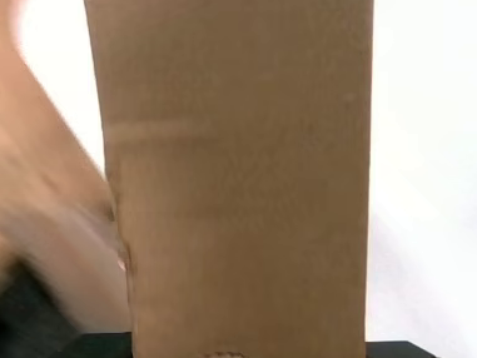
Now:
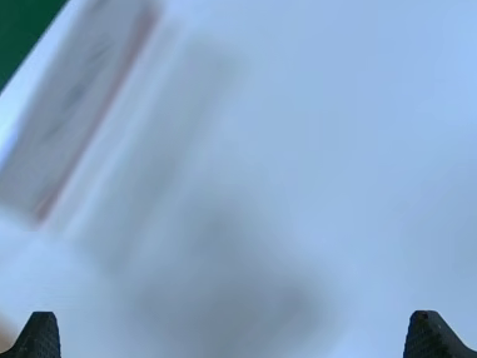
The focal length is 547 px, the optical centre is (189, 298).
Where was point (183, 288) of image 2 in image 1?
hidden
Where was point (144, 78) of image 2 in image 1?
out of view
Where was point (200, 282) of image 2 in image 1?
hidden
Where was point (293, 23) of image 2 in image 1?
out of view
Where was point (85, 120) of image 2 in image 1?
out of view
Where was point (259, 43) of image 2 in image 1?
out of view
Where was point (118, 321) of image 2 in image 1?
hidden
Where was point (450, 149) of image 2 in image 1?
out of view
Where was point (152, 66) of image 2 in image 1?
out of view
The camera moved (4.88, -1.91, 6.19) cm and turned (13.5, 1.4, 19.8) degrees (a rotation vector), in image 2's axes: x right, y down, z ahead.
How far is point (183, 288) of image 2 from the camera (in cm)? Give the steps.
In image 1: hidden, so can't triangulate
Estimated depth ≈ 33.3 cm
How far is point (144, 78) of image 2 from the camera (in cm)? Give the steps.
In image 1: out of view, so can't triangulate
Estimated depth ≈ 33.6 cm
